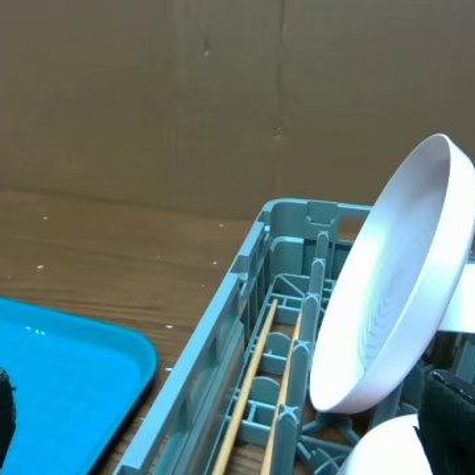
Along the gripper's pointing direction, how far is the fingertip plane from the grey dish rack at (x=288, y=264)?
332 millimeters.
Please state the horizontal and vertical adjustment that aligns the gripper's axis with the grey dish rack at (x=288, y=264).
Right: 75 millimeters and down: 146 millimeters.
